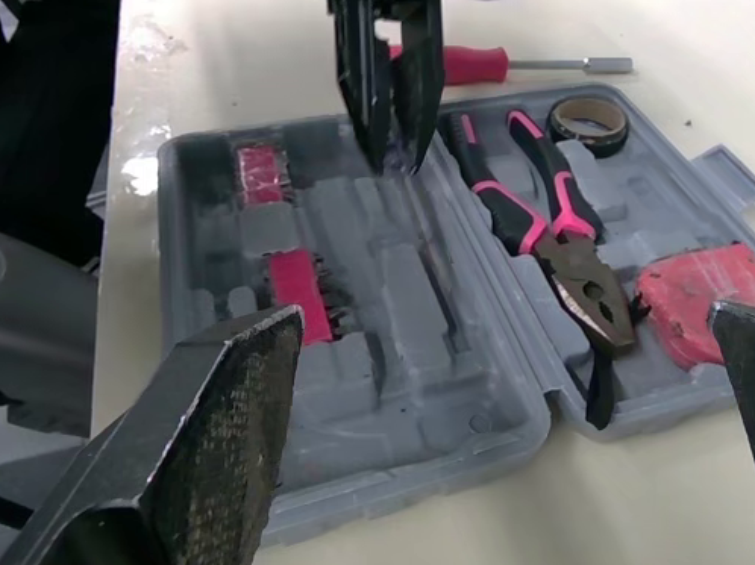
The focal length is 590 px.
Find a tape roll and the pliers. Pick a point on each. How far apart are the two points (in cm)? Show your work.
Tape roll: at (590, 120), depth ~ 32.3 cm
Pliers: at (584, 279), depth ~ 24.0 cm
Difference across the image ~ 9.1 cm
Depth difference = 32.3 - 24.0 = 8.3 cm
Total distance = sqrt(difference across the image**2 + depth difference**2) = sqrt(9.1**2 + 8.3**2) = 12.3 cm
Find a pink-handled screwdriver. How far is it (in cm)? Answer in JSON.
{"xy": [472, 65], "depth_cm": 35.3}
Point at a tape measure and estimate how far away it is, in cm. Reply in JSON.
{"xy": [716, 290], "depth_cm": 23.8}
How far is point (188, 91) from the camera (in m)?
0.343
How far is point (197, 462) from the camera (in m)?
0.063
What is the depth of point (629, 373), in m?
0.219
